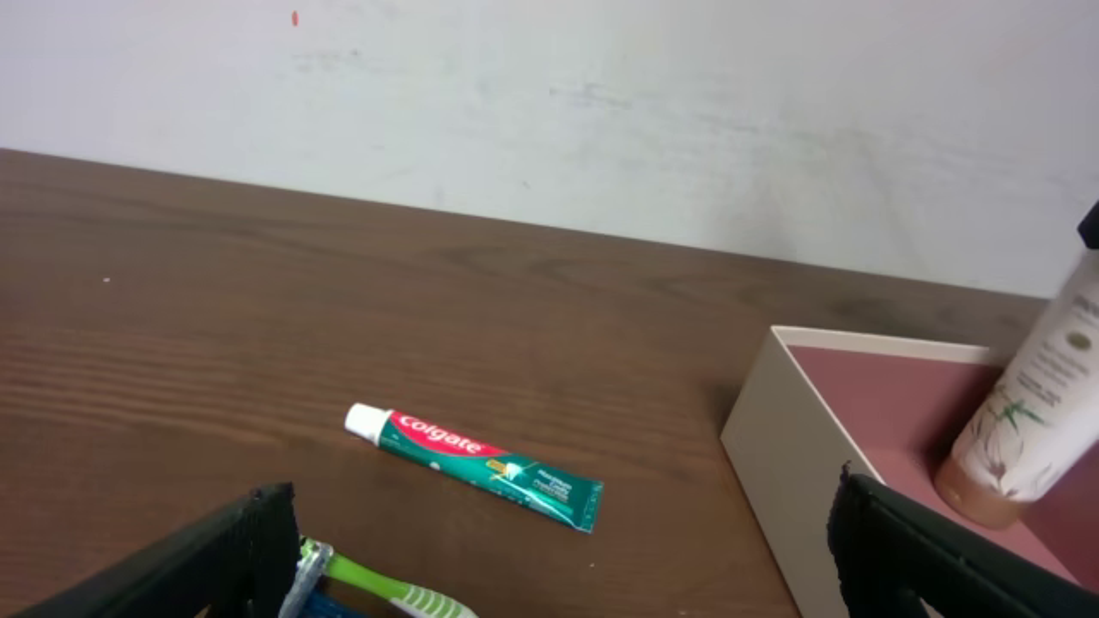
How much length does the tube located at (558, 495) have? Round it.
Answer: approx. 14 cm
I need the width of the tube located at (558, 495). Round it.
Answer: approx. 2 cm
